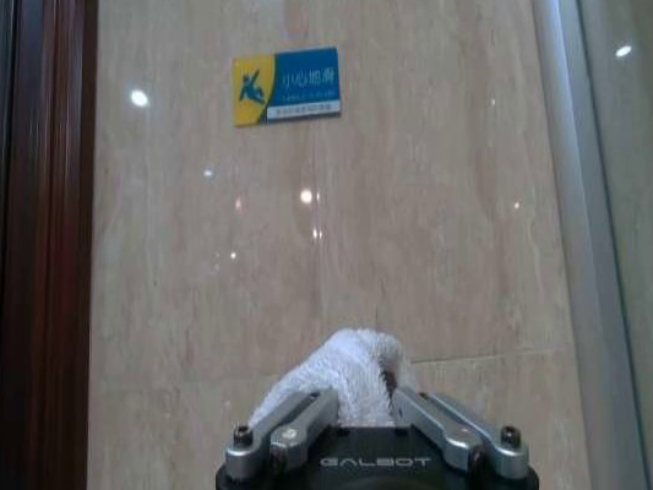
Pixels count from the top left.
> What's the difference between how far the point at <414, 23> is and how far the point at <624, 290> is from the camera in centimeters? Digits only.
8.3
> Checking: how far is the point at <12, 390> from my camera right now in centimeters? Digits only.
51.3
> How far does the point at <636, 346> lie from the point of view of this shot in centimeters? Digits only.
34.7
